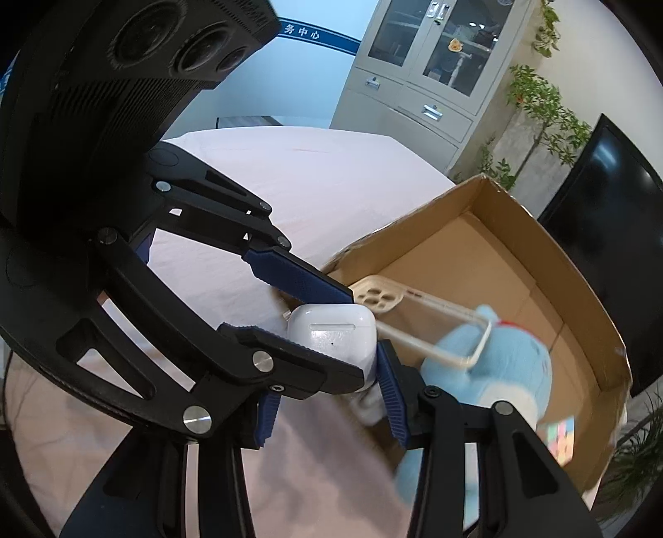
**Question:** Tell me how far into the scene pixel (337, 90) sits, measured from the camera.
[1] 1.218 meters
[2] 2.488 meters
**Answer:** 1

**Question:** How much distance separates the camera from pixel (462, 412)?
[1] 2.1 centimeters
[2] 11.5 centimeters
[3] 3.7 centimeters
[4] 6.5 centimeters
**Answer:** 4

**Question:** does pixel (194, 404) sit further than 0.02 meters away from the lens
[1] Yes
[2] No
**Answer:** 1

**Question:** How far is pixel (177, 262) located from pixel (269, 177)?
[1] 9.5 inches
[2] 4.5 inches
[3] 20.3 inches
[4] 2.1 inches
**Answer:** 1

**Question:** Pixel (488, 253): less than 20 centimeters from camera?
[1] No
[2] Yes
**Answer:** 1

